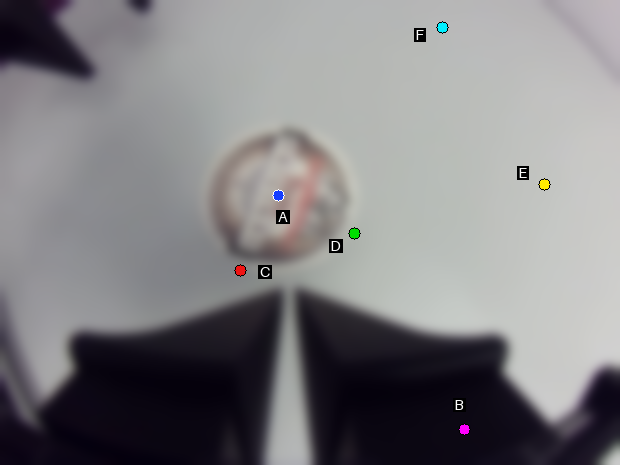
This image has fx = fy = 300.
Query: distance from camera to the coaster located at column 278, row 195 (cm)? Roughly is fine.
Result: Depth: 19 cm.
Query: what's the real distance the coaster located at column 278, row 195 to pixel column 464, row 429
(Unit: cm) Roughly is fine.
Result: I get 17 cm.
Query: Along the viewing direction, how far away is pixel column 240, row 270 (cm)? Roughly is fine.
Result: Looks like 18 cm.
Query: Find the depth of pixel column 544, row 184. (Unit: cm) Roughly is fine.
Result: Its depth is about 19 cm.
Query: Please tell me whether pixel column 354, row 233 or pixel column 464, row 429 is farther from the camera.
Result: Probably pixel column 354, row 233.
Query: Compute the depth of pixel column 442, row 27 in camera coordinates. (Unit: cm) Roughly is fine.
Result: Close to 23 cm.
